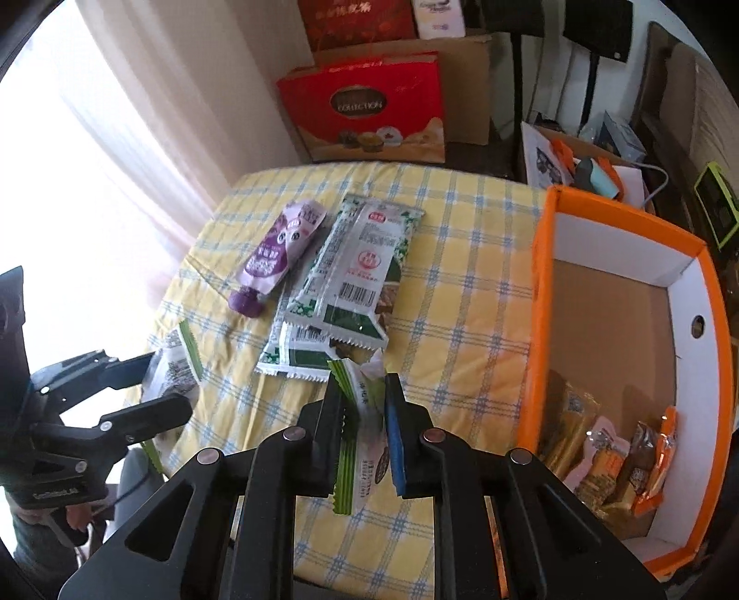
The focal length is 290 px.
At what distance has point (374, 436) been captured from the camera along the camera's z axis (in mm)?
109

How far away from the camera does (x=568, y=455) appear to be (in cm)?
12.2

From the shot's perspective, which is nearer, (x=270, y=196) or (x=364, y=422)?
(x=364, y=422)

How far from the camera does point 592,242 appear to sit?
165mm

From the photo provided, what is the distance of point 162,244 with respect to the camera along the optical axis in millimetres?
429

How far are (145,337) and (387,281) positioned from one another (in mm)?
310

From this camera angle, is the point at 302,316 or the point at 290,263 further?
the point at 290,263

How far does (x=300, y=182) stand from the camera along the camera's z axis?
32.2 cm

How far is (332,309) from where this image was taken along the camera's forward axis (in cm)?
20.1

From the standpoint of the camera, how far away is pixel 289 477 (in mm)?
63

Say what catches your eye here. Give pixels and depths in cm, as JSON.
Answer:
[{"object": "orange box", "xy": [541, 323], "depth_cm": 12.0}]

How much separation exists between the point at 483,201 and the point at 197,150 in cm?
37.5

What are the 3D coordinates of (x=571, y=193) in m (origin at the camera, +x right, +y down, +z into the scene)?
(0.142, -0.077, 0.143)

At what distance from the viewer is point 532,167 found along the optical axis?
1.369 ft

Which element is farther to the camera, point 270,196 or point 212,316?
point 270,196

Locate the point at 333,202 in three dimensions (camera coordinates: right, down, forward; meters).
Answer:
(-0.031, -0.111, 0.287)

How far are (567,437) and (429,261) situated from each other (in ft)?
0.57

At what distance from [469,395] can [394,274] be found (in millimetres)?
104
